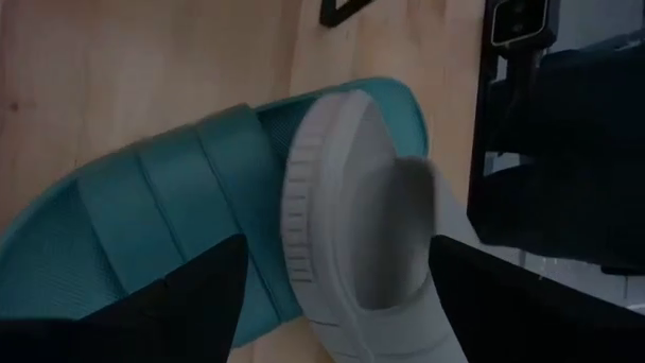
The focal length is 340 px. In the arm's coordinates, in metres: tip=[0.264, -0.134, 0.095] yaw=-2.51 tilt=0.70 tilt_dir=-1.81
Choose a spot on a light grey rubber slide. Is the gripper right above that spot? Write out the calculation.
Light grey rubber slide: at (386, 338)
Spot straight below the gripper: (335, 253)
Offset right in the picture ≈ 0.023 m
Offset up in the picture ≈ -0.032 m
Picture right, in the arm's axes = (cos(yaw), sin(yaw)) = (cos(-2.51), sin(-2.51)) = (-0.807, -0.590)
Picture up, in the arm's axes = (-sin(yaw), cos(yaw)) = (0.590, -0.807)
Move = offset right · picture right + offset up · picture up = 0.023 · (-0.807, -0.590) + (-0.032) · (0.590, -0.807) = (-0.037, 0.012) m
Target = tip + move = (0.264, -0.134) + (-0.037, 0.012) = (0.227, -0.122) m
Distance to move = √((-0.037)² + 0.012²) = 0.039 m
Lined up (within 0.02 m)? 0.039 ≥ 0.02, so no
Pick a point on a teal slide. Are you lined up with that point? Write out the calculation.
Teal slide: at (184, 190)
Spot straight below the gripper: (335, 253)
Offset right in the picture ≈ -0.036 m
Offset up in the picture ≈ 0.023 m
Picture right, in the arm's axes = (cos(yaw), sin(yaw)) = (cos(-2.51), sin(-2.51)) = (-0.807, -0.590)
Picture up, in the arm's axes = (-sin(yaw), cos(yaw)) = (0.590, -0.807)
Move = offset right · picture right + offset up · picture up = -0.036 · (-0.807, -0.590) + 0.023 · (0.590, -0.807) = (0.043, 0.003) m
Target = tip + move = (0.264, -0.134) + (0.043, 0.003) = (0.307, -0.131) m
Distance to move = √(0.043² + 0.003²) = 0.043 m
Lined up (within 0.02 m)? 0.043 ≥ 0.02, so no
